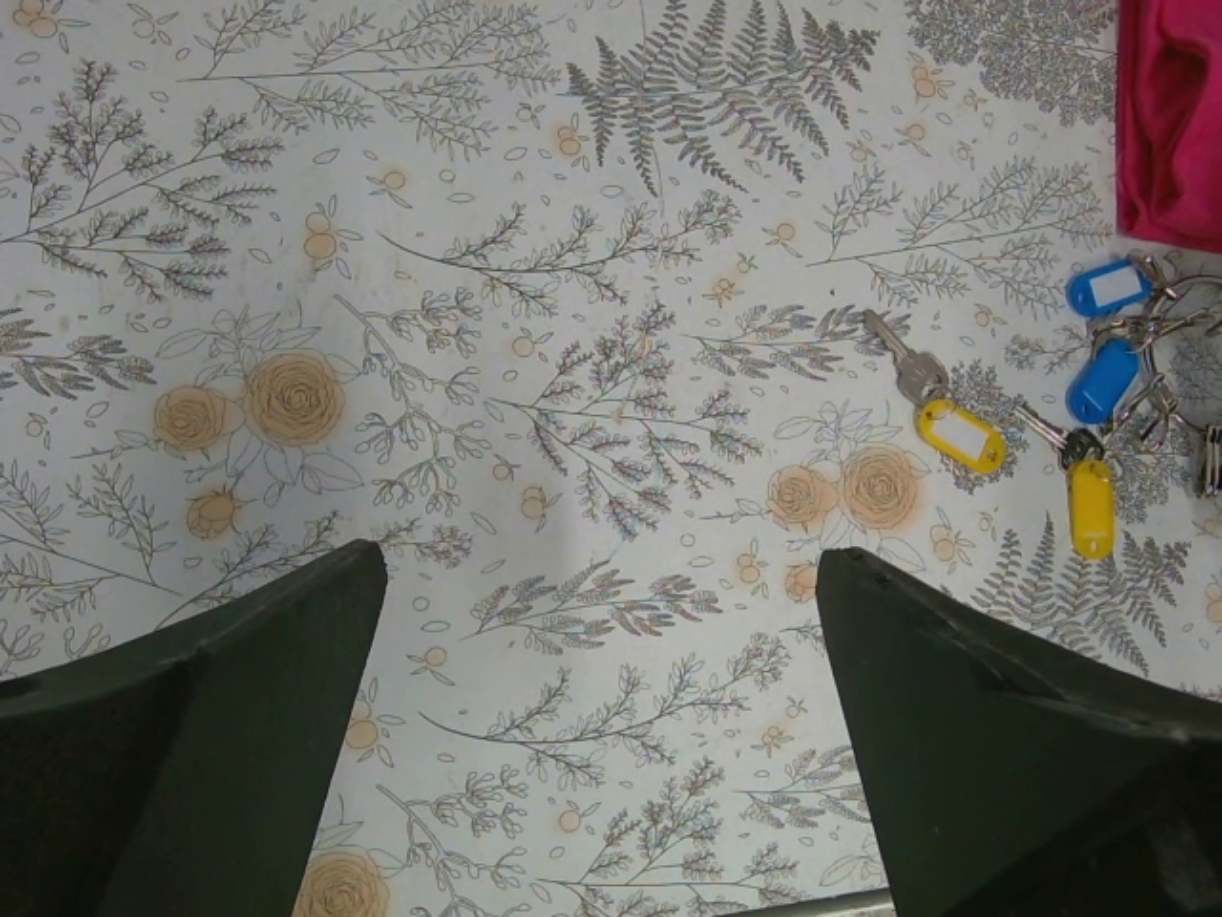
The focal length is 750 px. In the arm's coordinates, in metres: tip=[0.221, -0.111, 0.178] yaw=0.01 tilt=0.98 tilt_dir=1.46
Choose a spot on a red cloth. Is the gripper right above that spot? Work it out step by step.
Red cloth: at (1169, 119)
Going straight down, the gripper lands at: (532, 548)
Offset right in the image ≈ 0.309 m
Offset up in the image ≈ 0.211 m
Image right, in the arm's axes = (cos(yaw), sin(yaw)) = (cos(0.01), sin(0.01)) = (1.000, 0.010)
Image up, in the arm's axes = (-sin(yaw), cos(yaw)) = (-0.010, 1.000)
Move = offset right * image right + offset up * image up = 0.309 * (1.000, 0.010) + 0.211 * (-0.010, 1.000) = (0.307, 0.214) m
New position = tip + move = (0.221, -0.111) + (0.307, 0.214) = (0.528, 0.103) m
Length of the move = sqrt(0.307^2 + 0.214^2) = 0.374 m
Lined up (within 0.02 m)? 0.374 >= 0.02, so no
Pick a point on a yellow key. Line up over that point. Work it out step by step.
Yellow key: at (948, 428)
Going straight down, the gripper lands at: (532, 548)
Offset right in the image ≈ 0.194 m
Offset up in the image ≈ 0.056 m
Image right, in the arm's axes = (cos(yaw), sin(yaw)) = (cos(0.01), sin(0.01)) = (1.000, 0.010)
Image up, in the arm's axes = (-sin(yaw), cos(yaw)) = (-0.010, 1.000)
Move = offset right * image right + offset up * image up = 0.194 * (1.000, 0.010) + 0.056 * (-0.010, 1.000) = (0.193, 0.058) m
New position = tip + move = (0.221, -0.111) + (0.193, 0.058) = (0.414, -0.053) m
Length of the move = sqrt(0.193^2 + 0.058^2) = 0.202 m
Lined up before the move (within 0.02 m)? 0.202 >= 0.02, so no
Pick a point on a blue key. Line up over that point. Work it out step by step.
Blue key: at (1100, 291)
Going straight down, the gripper lands at: (532, 548)
Offset right in the image ≈ 0.281 m
Offset up in the image ≈ 0.128 m
Image right, in the arm's axes = (cos(yaw), sin(yaw)) = (cos(0.01), sin(0.01)) = (1.000, 0.010)
Image up, in the arm's axes = (-sin(yaw), cos(yaw)) = (-0.010, 1.000)
Move = offset right * image right + offset up * image up = 0.281 * (1.000, 0.010) + 0.128 * (-0.010, 1.000) = (0.280, 0.131) m
New position = tip + move = (0.221, -0.111) + (0.280, 0.131) = (0.501, 0.020) m
Length of the move = sqrt(0.280^2 + 0.131^2) = 0.309 m
Lined up before the move (within 0.02 m)? 0.309 >= 0.02, so no
